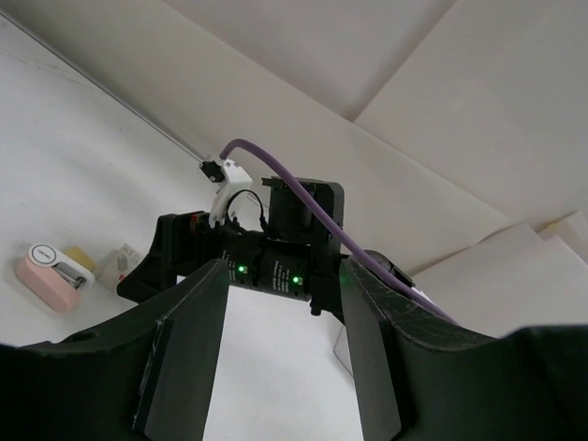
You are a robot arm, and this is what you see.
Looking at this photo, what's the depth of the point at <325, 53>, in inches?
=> 25.5
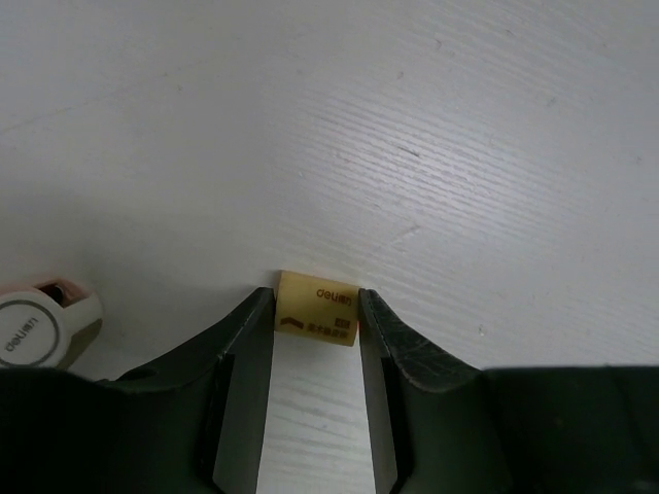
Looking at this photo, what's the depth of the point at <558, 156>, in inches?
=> 6.8
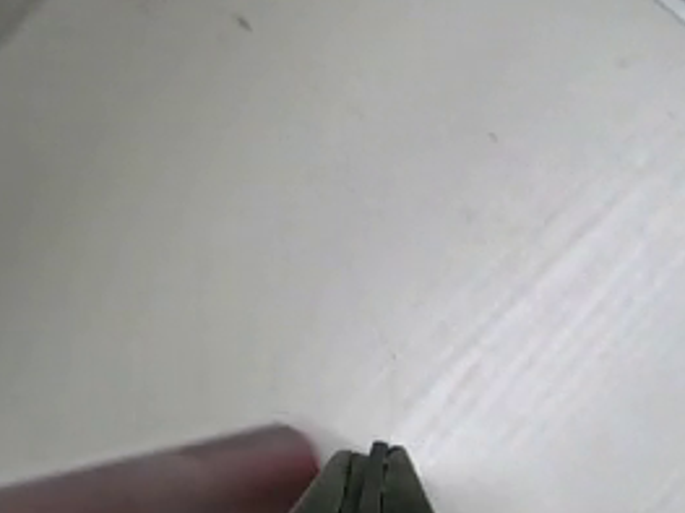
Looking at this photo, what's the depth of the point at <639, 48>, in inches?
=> 12.9
